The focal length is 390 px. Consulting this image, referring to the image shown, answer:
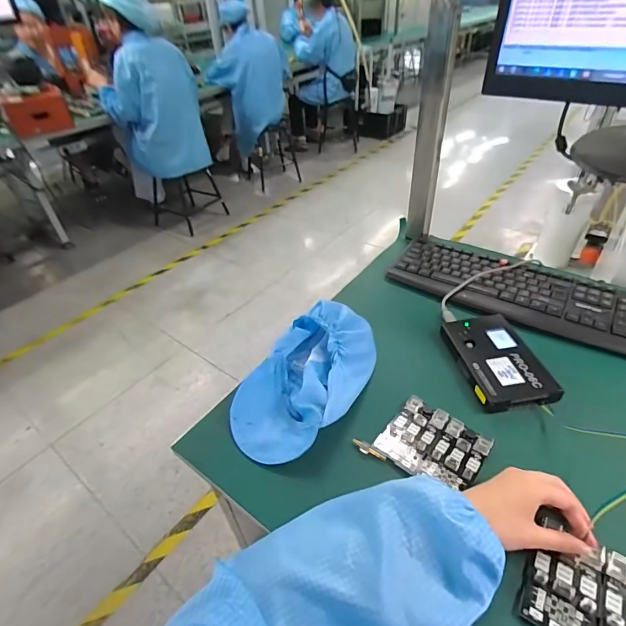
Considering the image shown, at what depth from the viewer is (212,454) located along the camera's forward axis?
1.565ft

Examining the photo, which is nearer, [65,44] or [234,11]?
[65,44]

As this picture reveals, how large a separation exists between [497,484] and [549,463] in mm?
119

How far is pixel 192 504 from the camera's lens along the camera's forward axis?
3.846 feet

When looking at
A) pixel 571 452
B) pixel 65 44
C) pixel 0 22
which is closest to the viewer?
pixel 571 452

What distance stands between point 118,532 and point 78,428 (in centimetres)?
48.0

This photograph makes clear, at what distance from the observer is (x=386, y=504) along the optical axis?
14.23 inches

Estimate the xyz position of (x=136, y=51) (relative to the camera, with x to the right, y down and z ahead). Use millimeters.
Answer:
(-782, -1158, 1713)

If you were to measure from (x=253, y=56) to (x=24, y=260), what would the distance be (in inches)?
70.19

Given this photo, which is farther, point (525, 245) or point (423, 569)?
point (525, 245)

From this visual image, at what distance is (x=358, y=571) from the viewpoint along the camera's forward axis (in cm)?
32.8

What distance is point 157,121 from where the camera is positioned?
1.973 m

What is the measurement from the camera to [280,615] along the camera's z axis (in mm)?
309

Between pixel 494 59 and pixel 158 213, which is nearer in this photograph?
pixel 494 59

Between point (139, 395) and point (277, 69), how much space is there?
201.9 centimetres

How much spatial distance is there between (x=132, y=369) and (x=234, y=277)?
67.0 centimetres

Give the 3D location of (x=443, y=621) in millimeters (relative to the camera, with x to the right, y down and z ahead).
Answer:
(107, 253, 317)

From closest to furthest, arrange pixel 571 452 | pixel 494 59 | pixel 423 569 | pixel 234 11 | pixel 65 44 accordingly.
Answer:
pixel 423 569
pixel 571 452
pixel 494 59
pixel 65 44
pixel 234 11

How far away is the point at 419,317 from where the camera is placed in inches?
25.53

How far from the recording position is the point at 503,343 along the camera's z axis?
0.559 metres

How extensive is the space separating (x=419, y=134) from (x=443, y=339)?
14.80 inches

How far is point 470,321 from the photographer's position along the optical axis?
0.600 m

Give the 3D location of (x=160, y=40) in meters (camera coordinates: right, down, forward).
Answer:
(-0.689, -1.232, 1.745)
